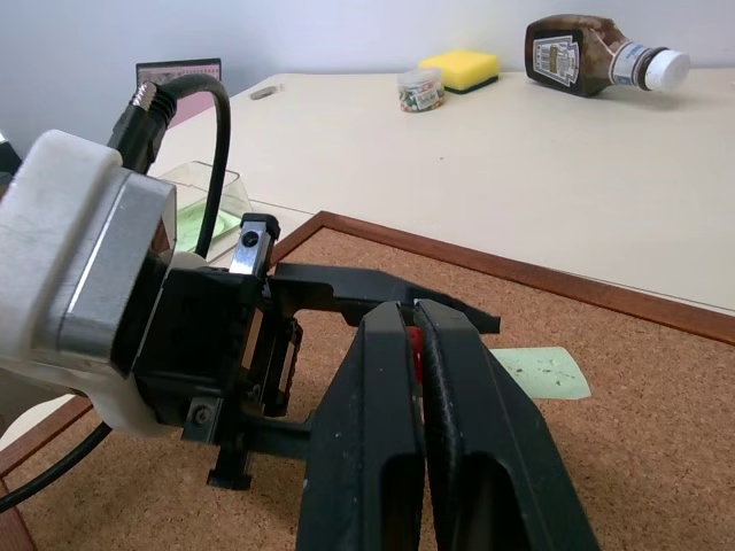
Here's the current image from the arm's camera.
point 430,69 z distance from camera: 56.9 cm
point 36,519 z distance from camera: 21.5 cm
point 668,372 z distance from camera: 20.5 cm
point 385,364 z distance from camera: 7.1 cm
point 682,494 z distance from camera: 16.5 cm
point 590,61 z distance from camera: 46.6 cm
distance camera to point 716,355: 20.7 cm
